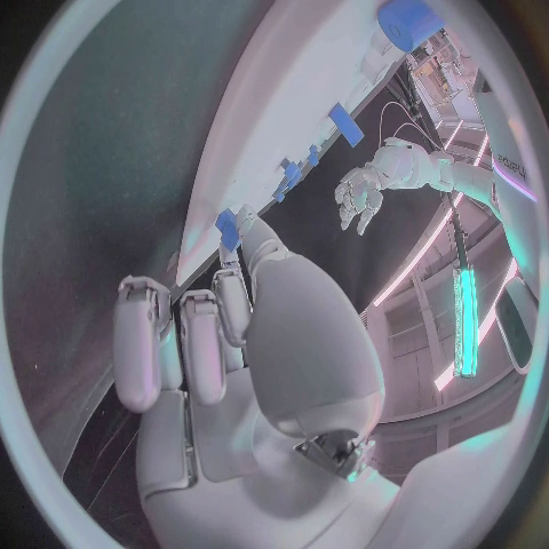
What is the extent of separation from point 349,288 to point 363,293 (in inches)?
6.67

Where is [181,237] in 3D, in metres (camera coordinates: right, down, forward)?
(-0.065, -0.022, 0.102)

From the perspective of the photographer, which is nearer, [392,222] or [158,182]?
[158,182]

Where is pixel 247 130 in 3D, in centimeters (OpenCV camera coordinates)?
(-0.9, -4.6, 5.1)

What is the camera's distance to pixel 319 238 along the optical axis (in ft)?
3.572

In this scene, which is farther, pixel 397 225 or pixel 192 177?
pixel 397 225

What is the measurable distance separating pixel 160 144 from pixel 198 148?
2.1 cm

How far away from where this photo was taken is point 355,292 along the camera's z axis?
1.259 m

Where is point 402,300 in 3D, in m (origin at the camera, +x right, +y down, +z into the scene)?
(2.823, 0.449, 2.559)

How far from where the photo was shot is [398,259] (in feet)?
3.677

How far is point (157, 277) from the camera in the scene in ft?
0.350

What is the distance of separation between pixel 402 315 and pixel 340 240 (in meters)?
2.722

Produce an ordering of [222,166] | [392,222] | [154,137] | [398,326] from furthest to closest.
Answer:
[398,326] → [392,222] → [222,166] → [154,137]

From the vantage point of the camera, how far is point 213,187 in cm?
7.4

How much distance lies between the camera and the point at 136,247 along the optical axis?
0.062 meters

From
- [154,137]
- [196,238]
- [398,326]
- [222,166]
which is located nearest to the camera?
[154,137]

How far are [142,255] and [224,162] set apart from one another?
63 mm

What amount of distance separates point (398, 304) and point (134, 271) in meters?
3.841

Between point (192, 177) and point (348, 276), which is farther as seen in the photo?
point (348, 276)

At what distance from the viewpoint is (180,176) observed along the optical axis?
0.194 feet

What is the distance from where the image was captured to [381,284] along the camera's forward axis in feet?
4.018

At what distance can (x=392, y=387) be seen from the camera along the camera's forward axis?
1.982 meters

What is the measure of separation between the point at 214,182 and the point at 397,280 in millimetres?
3033
